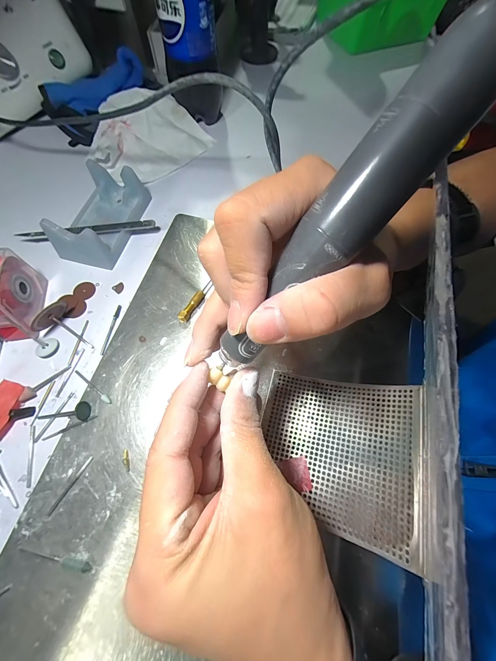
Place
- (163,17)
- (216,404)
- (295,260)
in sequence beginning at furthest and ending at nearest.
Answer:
(163,17) → (216,404) → (295,260)

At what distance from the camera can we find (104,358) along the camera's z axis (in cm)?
23.4

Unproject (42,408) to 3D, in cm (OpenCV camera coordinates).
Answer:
(-17.0, 6.5, 21.6)

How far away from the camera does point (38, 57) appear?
32.3cm

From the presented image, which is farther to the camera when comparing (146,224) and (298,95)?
(298,95)

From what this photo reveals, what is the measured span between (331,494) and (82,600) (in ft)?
0.581

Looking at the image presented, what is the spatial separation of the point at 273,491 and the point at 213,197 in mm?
313

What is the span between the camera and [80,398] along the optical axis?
0.220 metres

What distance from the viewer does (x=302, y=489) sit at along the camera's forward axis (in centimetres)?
18.4

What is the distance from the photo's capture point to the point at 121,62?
0.334 m

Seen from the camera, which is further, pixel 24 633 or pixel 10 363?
pixel 10 363

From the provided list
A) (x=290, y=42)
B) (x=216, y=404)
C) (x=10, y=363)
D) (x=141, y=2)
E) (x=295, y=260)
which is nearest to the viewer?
(x=295, y=260)

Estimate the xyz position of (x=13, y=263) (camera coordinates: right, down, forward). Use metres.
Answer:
(-0.204, -0.059, 0.227)

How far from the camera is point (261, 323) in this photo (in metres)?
0.107

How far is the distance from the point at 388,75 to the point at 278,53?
0.196 meters

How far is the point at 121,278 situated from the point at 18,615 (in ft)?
0.846

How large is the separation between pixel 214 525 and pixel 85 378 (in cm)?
18.0

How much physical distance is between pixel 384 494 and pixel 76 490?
215 millimetres

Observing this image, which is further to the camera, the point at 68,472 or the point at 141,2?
the point at 141,2

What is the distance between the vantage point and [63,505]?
0.190 metres

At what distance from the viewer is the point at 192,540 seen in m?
0.100

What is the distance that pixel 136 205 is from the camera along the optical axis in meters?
0.295

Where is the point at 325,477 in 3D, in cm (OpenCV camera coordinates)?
(5.4, 10.3, 18.2)
